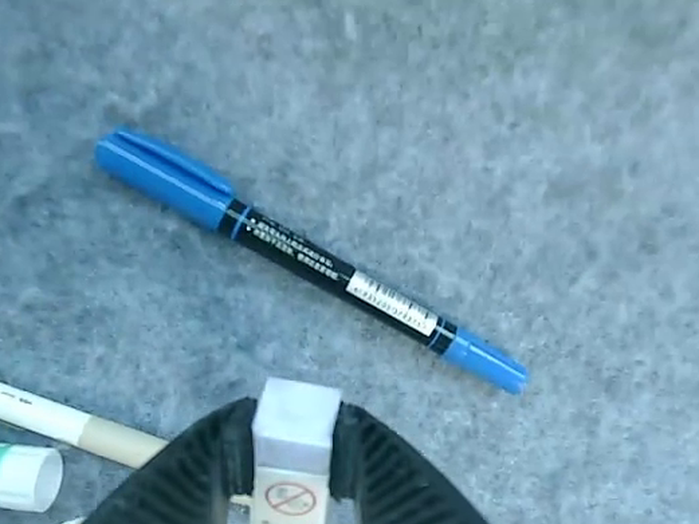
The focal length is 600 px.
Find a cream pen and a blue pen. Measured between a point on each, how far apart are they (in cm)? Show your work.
Cream pen: at (10, 402), depth ~ 18.9 cm
Blue pen: at (305, 257), depth ~ 17.6 cm
Gap across the image ~ 10.3 cm
Depth gap = 18.9 - 17.6 = 1.3 cm
Total distance = sqrt(gap across the image**2 + depth gap**2) = sqrt(10.3**2 + 1.3**2) = 10.4 cm
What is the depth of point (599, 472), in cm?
19.5
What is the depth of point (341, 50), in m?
0.17
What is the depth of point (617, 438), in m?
0.19
